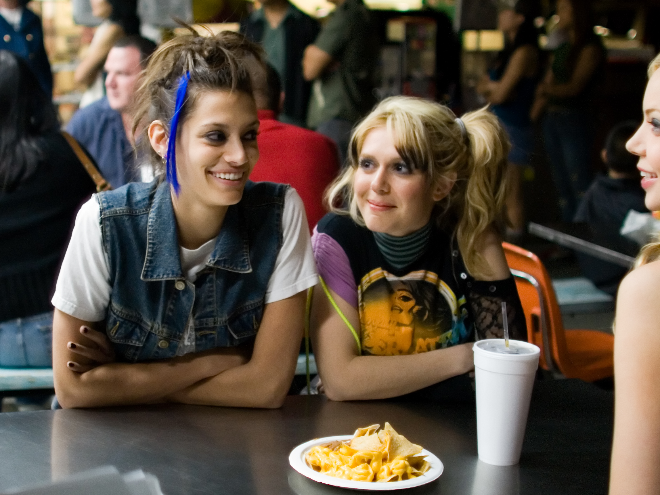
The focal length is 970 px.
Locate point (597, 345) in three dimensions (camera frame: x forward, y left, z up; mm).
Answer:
(3639, -974, -355)

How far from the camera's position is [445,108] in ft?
7.93

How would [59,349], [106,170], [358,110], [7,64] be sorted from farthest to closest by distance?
[358,110] → [106,170] → [7,64] → [59,349]

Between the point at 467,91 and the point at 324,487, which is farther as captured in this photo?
the point at 467,91

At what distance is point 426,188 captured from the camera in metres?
2.30

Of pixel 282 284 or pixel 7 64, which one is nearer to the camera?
pixel 282 284

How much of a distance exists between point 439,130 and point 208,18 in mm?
616

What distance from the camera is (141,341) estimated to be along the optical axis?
202cm

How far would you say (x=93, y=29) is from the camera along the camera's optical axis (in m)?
8.42

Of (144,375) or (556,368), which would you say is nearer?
(144,375)

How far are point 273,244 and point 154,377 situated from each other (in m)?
0.39

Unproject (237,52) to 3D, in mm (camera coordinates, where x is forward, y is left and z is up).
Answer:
(2121, 204, 431)

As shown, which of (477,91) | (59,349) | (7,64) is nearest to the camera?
(59,349)

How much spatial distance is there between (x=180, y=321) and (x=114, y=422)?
26 cm

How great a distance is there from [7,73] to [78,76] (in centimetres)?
261

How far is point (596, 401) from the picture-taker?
2184 mm

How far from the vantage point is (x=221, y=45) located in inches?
82.8

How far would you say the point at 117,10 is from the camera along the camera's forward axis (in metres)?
5.53

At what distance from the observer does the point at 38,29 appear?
6.16 meters

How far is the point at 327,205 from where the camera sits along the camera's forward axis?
2742 mm

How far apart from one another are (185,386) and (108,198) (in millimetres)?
431

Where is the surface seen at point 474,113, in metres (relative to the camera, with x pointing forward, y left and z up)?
(2.53, -0.37, 0.35)

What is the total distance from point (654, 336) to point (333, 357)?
2.66ft
